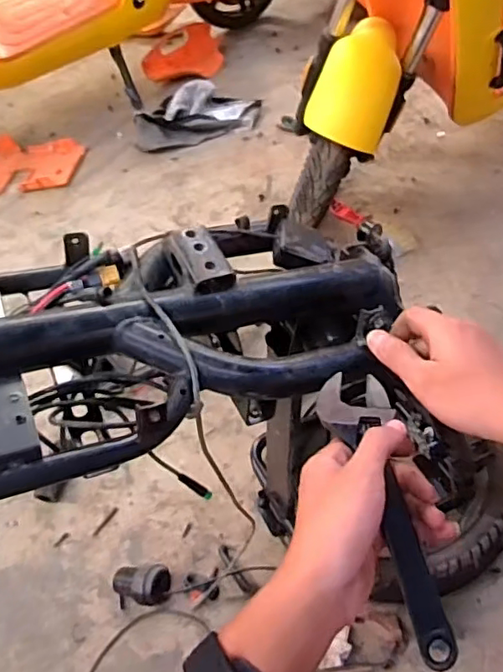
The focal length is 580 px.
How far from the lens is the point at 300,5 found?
2.00m

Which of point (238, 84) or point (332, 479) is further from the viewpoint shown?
point (238, 84)

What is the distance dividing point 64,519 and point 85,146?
1.08 meters

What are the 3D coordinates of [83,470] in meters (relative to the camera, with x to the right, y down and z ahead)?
(-0.105, 0.085, 0.386)

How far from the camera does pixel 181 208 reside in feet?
4.54

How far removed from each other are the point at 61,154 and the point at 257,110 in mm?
538

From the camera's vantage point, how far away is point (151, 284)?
1.633 feet

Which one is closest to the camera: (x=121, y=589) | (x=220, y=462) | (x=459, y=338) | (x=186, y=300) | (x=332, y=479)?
(x=332, y=479)

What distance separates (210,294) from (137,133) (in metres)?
1.26

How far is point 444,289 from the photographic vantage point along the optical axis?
106.0 centimetres

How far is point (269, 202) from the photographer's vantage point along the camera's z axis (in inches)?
52.80

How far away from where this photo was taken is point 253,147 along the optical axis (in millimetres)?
1468

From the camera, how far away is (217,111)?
1591 millimetres

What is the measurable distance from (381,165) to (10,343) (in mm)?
1119

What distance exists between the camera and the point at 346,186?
51.49 inches

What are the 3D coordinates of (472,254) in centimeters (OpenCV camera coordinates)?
(44.1, -16.4, 110.6)

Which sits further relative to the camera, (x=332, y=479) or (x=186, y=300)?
(x=186, y=300)

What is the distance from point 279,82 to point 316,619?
1.67m

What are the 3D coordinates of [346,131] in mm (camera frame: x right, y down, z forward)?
(159, -340, 945)

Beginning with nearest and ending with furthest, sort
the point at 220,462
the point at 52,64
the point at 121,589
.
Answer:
the point at 121,589, the point at 220,462, the point at 52,64

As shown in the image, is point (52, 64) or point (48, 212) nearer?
point (48, 212)

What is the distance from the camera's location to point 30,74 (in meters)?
1.62

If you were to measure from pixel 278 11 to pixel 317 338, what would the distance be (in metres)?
1.87
